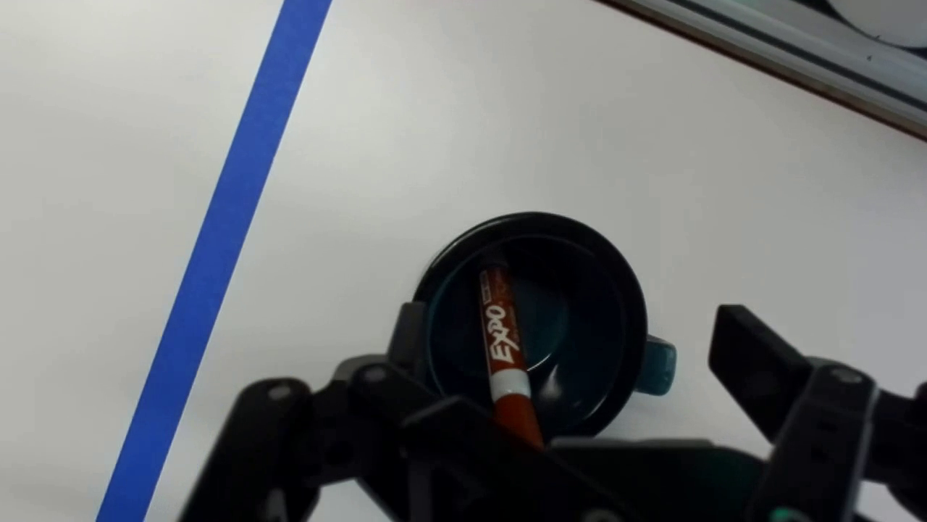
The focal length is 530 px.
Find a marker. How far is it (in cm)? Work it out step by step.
Position in the image: (501, 325)
Opposite edges: (487, 363), (523, 355)
Apparent size = sqrt((523 - 487)^2 + (363 - 355)^2) = 37 px
Actual size ≈ 1.6 cm
Depth = focal length * actual size / apparent size = 530 * 1.6 / 37 = 22.9 cm
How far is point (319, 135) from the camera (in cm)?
29.5
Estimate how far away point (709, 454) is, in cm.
9.4
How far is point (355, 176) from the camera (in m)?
0.30
